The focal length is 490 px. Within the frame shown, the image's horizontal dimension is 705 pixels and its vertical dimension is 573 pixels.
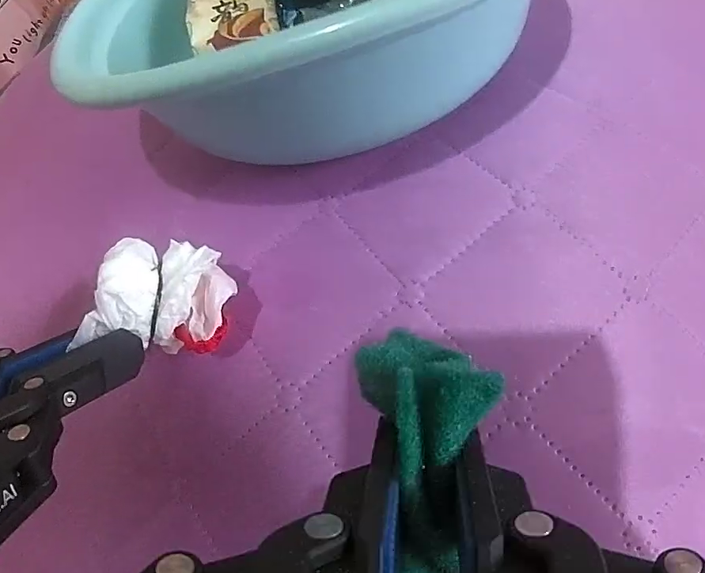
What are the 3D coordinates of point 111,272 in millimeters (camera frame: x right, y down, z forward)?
(-91, -6, 166)

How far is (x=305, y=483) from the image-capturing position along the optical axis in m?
0.163

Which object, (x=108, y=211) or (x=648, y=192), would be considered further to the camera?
(x=108, y=211)

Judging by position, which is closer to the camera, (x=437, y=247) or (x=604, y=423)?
(x=604, y=423)

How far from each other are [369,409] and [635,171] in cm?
14.5

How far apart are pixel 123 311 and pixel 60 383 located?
41mm

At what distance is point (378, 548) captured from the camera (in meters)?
0.073

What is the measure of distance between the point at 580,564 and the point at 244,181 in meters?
0.217

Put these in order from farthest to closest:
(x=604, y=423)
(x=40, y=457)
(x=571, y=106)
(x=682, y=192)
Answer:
(x=571, y=106) > (x=682, y=192) > (x=604, y=423) > (x=40, y=457)

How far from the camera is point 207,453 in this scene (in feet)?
0.587

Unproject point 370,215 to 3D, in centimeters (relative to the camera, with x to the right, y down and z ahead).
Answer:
(0.7, -3.0, 20.3)

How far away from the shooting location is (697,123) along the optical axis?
0.174 meters

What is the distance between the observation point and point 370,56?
0.145 meters

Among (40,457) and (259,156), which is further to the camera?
(259,156)

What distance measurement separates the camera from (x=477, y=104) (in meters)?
0.214

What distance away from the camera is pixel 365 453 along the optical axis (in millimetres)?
162

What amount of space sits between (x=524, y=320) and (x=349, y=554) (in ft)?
0.374

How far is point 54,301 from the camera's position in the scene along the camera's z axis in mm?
241

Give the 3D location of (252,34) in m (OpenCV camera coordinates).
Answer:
(-0.051, -0.119, 0.207)

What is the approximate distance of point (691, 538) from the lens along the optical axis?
112 mm

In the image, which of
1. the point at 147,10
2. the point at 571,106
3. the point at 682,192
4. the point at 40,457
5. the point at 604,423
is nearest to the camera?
the point at 40,457

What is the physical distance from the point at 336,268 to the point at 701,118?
0.599ft

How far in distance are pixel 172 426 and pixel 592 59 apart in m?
0.263
